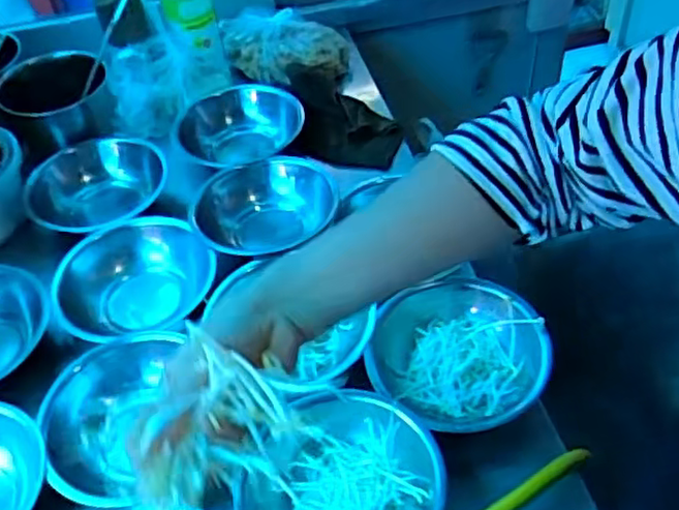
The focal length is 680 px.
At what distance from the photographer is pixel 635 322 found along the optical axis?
5.130 ft

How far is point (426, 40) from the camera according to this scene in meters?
1.328

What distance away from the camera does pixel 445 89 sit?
4.640ft

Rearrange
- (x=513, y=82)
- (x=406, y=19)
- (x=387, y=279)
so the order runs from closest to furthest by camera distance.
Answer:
(x=387, y=279), (x=406, y=19), (x=513, y=82)

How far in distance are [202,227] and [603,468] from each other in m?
1.063

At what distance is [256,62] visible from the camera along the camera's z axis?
1.156 m

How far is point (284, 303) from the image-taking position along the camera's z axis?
41.2 cm

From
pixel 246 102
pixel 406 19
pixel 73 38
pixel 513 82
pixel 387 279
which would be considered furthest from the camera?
pixel 513 82

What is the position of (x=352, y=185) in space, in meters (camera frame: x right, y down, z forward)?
(0.018, -0.089, 0.888)

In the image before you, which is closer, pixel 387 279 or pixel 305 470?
pixel 387 279

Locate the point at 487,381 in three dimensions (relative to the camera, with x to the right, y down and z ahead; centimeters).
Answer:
(15.6, 13.3, 71.2)

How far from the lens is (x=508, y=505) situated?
0.593 metres

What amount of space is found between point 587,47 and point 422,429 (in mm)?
2088

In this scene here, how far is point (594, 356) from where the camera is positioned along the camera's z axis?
1.537 meters

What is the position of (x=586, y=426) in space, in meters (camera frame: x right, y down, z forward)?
(0.549, 0.381, 1.487)

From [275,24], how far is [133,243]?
46.8 centimetres

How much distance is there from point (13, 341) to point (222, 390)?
58.3cm

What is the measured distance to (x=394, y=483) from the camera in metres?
0.637

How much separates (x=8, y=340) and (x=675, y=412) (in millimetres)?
1378

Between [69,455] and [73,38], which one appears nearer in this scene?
[69,455]

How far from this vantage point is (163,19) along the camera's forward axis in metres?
1.085

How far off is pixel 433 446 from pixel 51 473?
0.359 meters

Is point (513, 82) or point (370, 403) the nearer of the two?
point (370, 403)
